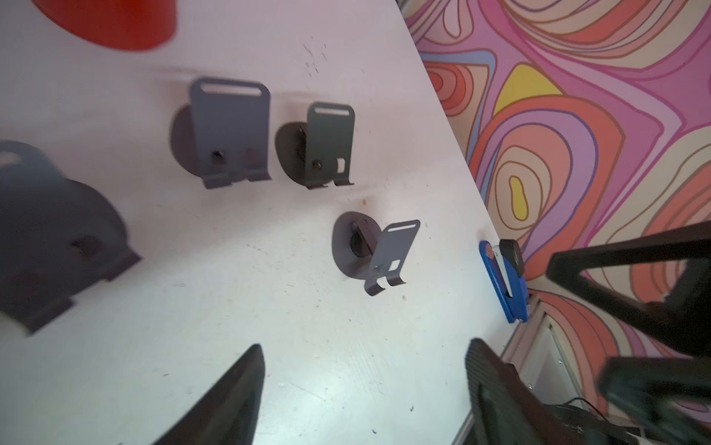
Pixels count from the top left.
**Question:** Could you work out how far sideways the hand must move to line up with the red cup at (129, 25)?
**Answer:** Roughly 0.198m to the left.

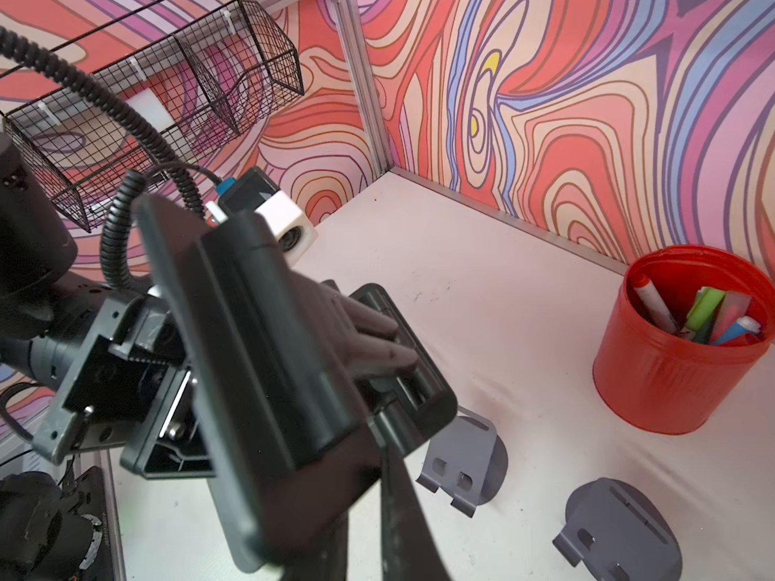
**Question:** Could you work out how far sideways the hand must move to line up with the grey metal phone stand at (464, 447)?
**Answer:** Roughly 0.095m to the right.

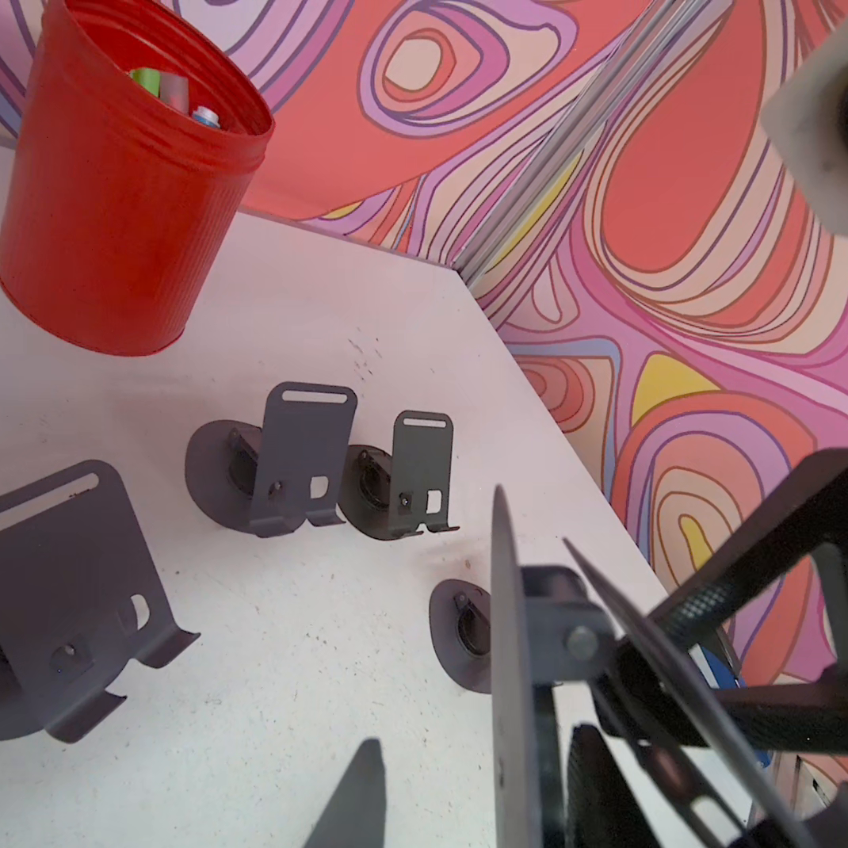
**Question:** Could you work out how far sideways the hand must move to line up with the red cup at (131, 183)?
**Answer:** Roughly 0.164m to the left.

